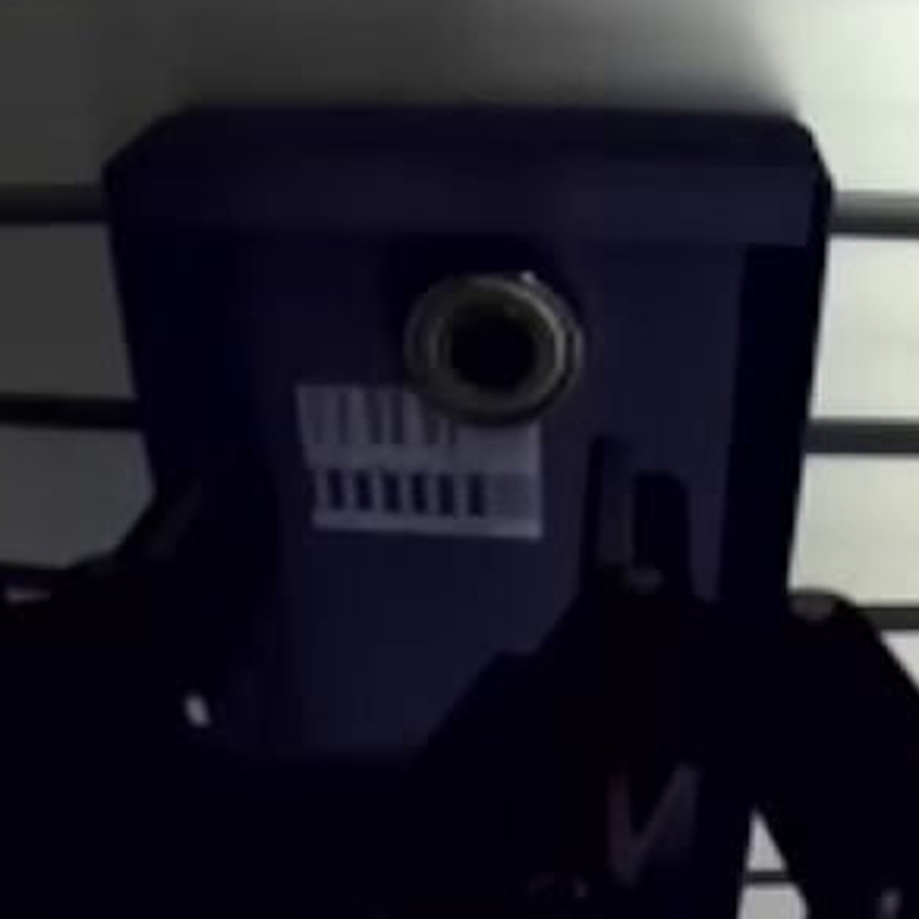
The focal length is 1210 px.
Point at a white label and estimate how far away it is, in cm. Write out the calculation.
Position in the image: (417, 473)
Edges: (303, 455), (539, 467)
Apparent size = √((539 - 303)² + (467 - 455)²) = 236 px
Physical size ≈ 5.0 cm
Distance from the camera = focal length · physical size / apparent size = 1210 · 5.0 / 236 = 25.6 cm
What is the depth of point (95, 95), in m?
0.217
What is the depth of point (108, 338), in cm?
24.2
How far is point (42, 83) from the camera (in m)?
0.215
